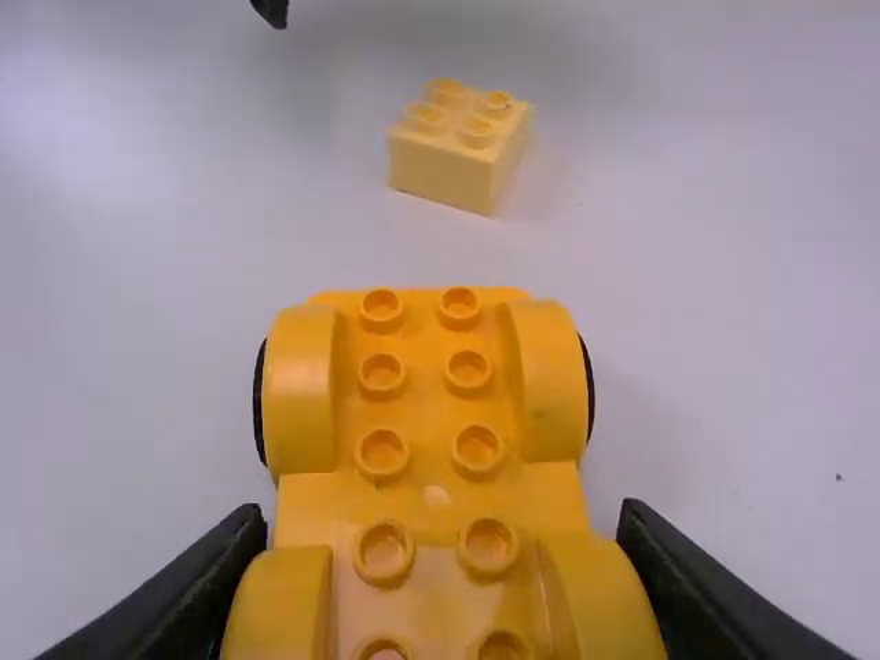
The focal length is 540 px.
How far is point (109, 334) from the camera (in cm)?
13.4
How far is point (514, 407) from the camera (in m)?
0.097
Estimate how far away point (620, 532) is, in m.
0.091
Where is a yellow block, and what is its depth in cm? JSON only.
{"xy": [457, 143], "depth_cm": 15.4}
